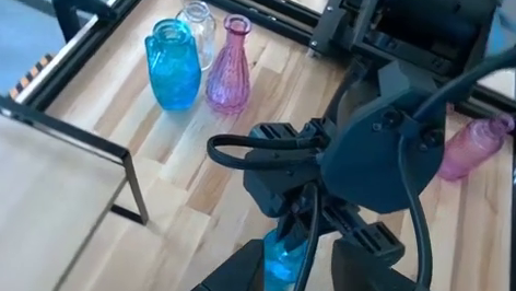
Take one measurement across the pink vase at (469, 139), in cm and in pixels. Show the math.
True size ≈ 5.7 cm
Edge pixels: (461, 129), (485, 159)
Size in the image = √((485 − 461)² + (159 − 129)²) = 38 px
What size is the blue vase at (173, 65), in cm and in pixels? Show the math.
True size ≈ 12.4 cm
Edge pixels: (164, 19), (182, 109)
Size in the image = √((182 − 164)² + (109 − 19)²) = 92 px
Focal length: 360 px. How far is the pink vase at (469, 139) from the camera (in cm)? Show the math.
Depth = focal length × true size ÷ size in the image = 360 × 5.7 ÷ 38 = 54.0 cm
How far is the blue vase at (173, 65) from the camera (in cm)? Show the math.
Depth = focal length × true size ÷ size in the image = 360 × 12.4 ÷ 92 = 48.5 cm
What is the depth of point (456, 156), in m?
0.56
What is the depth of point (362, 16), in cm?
21.5
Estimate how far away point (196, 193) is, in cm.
49.1
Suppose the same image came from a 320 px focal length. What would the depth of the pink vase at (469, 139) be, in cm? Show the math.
Depth = focal length × true size ÷ size in the image = 320 × 5.7 ÷ 38 = 48.0 cm
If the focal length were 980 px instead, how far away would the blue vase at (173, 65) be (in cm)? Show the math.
Depth = focal length × true size ÷ size in the image = 980 × 12.4 ÷ 92 = 132.1 cm
